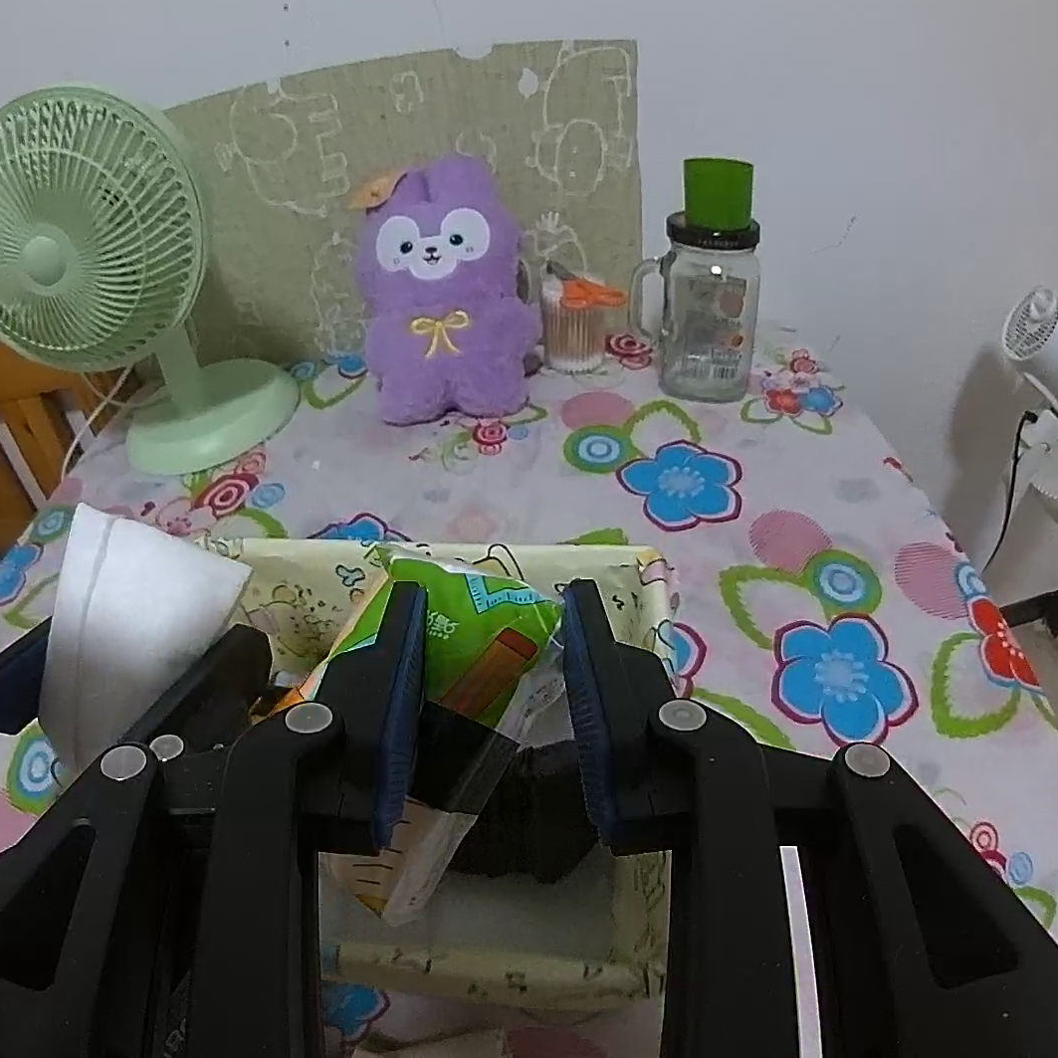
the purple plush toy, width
121 mm

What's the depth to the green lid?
I'd say 376 mm.

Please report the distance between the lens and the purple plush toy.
447 mm, roughly.

